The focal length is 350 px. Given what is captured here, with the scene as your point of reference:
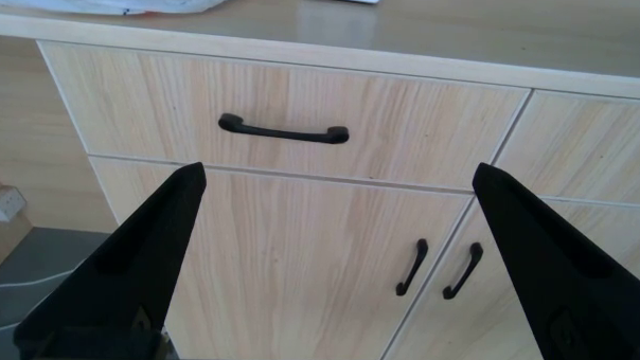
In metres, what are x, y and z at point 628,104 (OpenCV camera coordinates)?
(0.297, -0.073, 0.342)

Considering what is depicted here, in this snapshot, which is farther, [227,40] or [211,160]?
[211,160]

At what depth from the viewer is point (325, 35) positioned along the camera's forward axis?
0.331 metres

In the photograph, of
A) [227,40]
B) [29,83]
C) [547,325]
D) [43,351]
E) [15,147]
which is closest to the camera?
[43,351]

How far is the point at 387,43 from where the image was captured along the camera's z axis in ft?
1.080

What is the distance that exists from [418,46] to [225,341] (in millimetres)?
658

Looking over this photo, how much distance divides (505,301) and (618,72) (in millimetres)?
391

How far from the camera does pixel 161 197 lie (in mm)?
104

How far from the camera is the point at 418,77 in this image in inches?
12.97

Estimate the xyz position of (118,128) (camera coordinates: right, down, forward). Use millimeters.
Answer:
(-217, -55, 381)

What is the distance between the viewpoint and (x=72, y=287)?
7.3 centimetres

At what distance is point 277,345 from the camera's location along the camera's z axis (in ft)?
2.362

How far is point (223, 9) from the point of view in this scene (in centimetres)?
35.9

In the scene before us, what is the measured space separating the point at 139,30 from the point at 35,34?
96 mm

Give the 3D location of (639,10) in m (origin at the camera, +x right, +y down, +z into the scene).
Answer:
(0.461, -0.245, 0.521)

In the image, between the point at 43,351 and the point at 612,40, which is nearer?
the point at 43,351

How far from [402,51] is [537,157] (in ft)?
0.647

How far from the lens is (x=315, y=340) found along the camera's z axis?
69.4cm

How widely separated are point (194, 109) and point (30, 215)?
124.0cm

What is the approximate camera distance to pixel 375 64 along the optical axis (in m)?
0.321

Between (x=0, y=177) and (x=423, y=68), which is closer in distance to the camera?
(x=423, y=68)

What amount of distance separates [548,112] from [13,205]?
1445 millimetres

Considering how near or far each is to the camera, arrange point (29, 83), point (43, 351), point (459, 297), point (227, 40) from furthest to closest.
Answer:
point (29, 83)
point (459, 297)
point (227, 40)
point (43, 351)
